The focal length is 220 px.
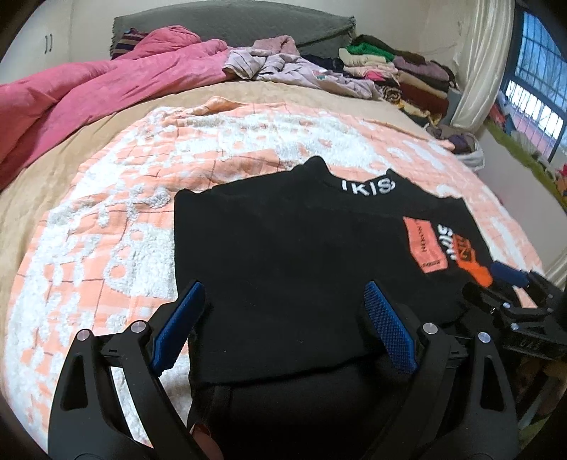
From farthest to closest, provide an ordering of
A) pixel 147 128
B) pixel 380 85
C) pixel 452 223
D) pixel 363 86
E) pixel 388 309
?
pixel 380 85
pixel 363 86
pixel 147 128
pixel 452 223
pixel 388 309

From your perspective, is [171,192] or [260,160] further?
[260,160]

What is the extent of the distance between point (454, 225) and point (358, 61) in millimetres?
1625

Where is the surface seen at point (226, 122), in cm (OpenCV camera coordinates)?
(-9.7, -17.7, 33.6)

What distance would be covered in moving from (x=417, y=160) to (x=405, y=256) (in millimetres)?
331

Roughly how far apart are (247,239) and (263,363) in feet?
0.298

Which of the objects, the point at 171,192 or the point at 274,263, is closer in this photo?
the point at 274,263

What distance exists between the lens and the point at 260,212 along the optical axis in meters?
0.185

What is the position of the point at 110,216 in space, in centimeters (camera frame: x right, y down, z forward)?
(-17.1, -0.9, 16.6)

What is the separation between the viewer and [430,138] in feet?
1.964

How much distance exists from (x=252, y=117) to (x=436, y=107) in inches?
69.06

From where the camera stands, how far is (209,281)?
13.6 centimetres

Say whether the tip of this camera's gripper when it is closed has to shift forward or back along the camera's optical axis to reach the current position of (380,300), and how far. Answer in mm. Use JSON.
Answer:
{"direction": "back", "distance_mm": 38}

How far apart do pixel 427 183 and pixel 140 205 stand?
17.32 inches

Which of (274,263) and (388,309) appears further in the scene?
(274,263)

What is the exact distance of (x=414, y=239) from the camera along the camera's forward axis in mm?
196

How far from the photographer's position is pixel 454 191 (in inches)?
13.49

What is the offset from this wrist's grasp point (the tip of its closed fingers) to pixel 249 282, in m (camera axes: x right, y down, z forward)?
(-0.022, 0.002, 0.007)

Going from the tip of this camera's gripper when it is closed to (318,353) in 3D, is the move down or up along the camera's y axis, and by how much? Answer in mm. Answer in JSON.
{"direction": "down", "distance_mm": 35}

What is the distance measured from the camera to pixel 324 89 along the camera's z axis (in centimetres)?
73.6

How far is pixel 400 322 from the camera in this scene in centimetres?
7.3

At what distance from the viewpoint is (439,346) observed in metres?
0.053

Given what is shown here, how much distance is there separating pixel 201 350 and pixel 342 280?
0.345 feet

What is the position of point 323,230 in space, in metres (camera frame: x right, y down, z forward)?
(0.034, 0.005, 0.182)

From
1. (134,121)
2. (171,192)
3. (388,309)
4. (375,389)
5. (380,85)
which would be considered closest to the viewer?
(388,309)

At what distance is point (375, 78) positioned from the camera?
3.924 feet

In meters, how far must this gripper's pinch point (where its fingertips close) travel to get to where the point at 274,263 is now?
0.022
